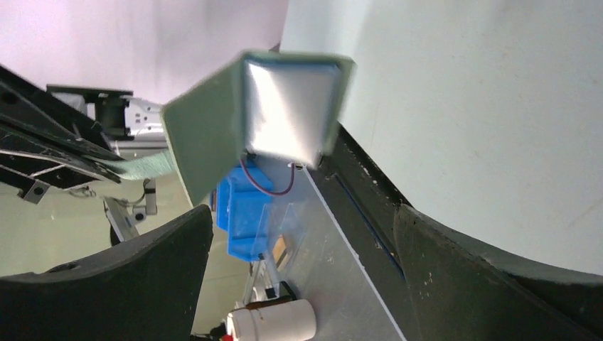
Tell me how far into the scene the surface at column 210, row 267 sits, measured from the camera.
approximately 162.6 centimetres

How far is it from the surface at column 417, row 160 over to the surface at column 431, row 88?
approximately 8.5 centimetres

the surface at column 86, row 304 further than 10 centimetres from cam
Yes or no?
no

